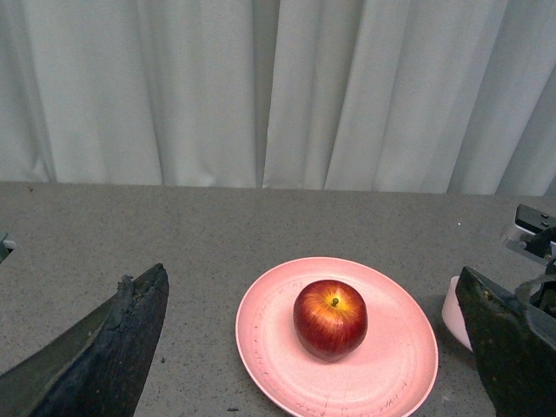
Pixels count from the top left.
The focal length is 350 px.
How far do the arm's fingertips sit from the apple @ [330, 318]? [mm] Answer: About 268 millimetres from the apple @ [330, 318].
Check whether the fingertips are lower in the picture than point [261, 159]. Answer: Yes.
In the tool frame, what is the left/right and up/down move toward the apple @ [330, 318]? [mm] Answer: It's 44 millimetres to the right and 201 millimetres down in the gripper's frame.
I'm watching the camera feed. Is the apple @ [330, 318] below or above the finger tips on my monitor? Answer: In the photo, the apple @ [330, 318] is below the finger tips.
